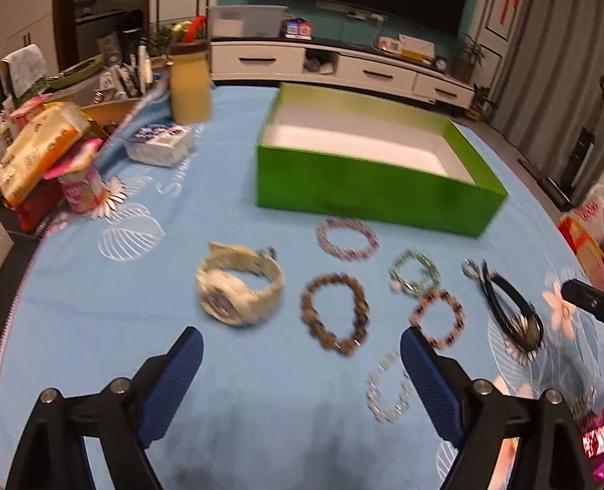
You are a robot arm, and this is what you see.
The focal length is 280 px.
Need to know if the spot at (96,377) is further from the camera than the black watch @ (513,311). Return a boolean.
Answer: false
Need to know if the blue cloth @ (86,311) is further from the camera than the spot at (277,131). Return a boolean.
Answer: false
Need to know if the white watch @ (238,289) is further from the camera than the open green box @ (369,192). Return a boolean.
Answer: false
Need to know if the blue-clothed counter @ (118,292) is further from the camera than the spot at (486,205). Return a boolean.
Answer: false
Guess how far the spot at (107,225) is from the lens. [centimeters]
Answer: approximately 24.5 centimeters
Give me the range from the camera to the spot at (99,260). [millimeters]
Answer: approximately 217 millimeters
